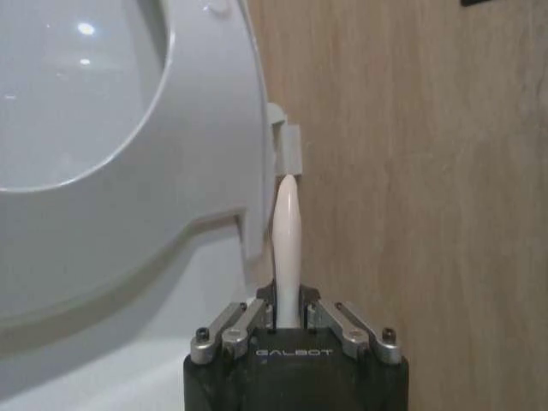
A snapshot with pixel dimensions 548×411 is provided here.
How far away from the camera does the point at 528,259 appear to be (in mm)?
389

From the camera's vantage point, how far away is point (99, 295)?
0.696 ft

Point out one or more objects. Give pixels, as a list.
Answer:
- toilet brush [286,248]

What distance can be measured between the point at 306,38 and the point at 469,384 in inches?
22.74

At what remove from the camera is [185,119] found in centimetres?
22.9

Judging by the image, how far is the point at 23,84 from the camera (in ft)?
0.717

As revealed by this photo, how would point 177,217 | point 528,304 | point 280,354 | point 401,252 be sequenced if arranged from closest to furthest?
1. point 280,354
2. point 177,217
3. point 528,304
4. point 401,252

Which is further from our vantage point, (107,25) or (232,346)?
(107,25)

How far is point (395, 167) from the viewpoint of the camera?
1.580 feet

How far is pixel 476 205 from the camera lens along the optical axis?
42.6 cm

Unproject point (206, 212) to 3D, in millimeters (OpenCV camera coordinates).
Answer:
(-61, 2, 251)

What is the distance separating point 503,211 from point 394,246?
16.2cm

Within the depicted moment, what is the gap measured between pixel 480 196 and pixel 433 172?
71mm

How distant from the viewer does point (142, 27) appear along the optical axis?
0.911 feet

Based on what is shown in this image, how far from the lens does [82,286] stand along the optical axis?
0.201m

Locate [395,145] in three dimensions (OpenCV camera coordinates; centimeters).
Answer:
(20.9, -8.3, 47.8)

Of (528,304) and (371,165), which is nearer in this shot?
(528,304)

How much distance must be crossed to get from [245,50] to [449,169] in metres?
0.355
